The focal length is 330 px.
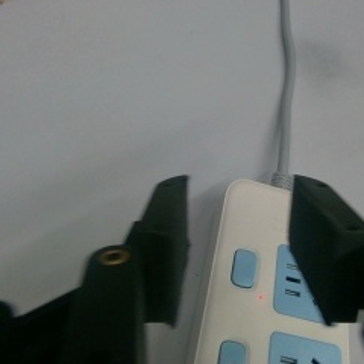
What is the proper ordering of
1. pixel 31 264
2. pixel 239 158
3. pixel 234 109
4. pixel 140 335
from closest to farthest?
pixel 140 335 < pixel 31 264 < pixel 239 158 < pixel 234 109

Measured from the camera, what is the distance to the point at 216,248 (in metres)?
0.162

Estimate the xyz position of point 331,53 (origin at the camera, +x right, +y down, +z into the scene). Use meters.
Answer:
(0.139, -0.120, 0.294)

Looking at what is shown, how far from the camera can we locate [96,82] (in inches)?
9.24

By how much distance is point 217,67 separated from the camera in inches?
10.29

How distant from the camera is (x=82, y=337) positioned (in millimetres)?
53

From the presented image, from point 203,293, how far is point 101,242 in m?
0.065

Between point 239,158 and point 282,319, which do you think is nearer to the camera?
point 282,319

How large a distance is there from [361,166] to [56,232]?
0.213m

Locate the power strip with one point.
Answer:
[261, 288]

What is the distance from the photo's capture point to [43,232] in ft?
0.599

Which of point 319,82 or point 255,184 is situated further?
point 319,82

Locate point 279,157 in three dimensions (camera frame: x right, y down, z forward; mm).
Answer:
(69, -18, 226)

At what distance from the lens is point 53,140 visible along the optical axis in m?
0.209

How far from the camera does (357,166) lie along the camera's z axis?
0.236 meters

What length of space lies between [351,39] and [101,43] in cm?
23.6

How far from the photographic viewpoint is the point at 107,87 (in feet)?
0.768

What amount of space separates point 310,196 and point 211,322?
8.4 cm
